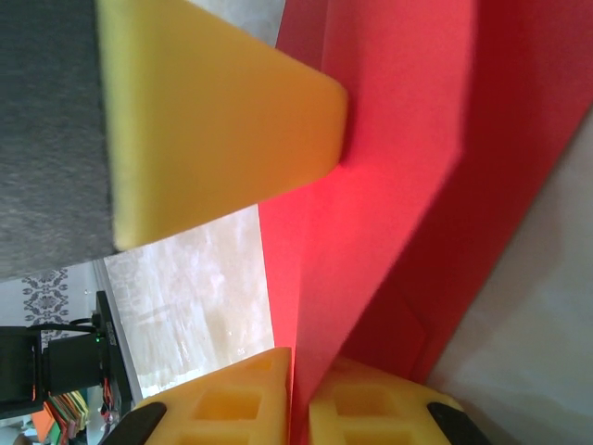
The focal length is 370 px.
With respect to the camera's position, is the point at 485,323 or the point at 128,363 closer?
the point at 485,323

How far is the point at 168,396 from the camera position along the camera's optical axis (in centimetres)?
6.6

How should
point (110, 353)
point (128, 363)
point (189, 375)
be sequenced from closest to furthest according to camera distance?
1. point (189, 375)
2. point (128, 363)
3. point (110, 353)

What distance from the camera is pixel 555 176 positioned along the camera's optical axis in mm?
57

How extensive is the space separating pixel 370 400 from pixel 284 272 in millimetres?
56

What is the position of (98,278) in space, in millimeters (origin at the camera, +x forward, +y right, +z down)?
(541, -296, 78)

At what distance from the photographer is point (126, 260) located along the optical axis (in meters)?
0.35

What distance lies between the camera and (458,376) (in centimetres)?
7.0

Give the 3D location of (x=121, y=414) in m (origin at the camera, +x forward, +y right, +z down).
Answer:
(0.367, -0.178, 0.192)

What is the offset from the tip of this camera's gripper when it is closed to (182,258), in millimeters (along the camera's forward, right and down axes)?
(115, -66, -17)

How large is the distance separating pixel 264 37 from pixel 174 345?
0.18 metres

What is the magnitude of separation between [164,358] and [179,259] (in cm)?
8.3

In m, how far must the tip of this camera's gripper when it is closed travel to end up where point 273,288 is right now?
0.04

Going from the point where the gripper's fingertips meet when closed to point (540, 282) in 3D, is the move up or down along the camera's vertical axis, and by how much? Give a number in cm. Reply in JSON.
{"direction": "up", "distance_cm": 2.6}

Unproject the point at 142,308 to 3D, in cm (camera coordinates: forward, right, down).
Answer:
(30.1, -12.9, 6.8)

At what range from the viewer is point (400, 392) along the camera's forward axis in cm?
6.7

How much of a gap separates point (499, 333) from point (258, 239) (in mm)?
87

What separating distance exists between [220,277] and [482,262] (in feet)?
0.39

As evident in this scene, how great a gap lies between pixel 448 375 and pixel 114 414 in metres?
0.42

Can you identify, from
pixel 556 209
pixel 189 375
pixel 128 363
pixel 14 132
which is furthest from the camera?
pixel 128 363

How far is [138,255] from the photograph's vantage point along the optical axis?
0.30 meters

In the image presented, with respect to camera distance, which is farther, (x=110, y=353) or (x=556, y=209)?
(x=110, y=353)

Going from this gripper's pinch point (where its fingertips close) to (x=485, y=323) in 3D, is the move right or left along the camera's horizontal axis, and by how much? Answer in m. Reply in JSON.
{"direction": "right", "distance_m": 0.033}

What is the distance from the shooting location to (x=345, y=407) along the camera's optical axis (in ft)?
0.23

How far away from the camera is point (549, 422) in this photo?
0.188 ft

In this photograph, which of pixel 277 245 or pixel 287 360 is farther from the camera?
pixel 277 245

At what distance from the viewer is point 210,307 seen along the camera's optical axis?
17.4 cm
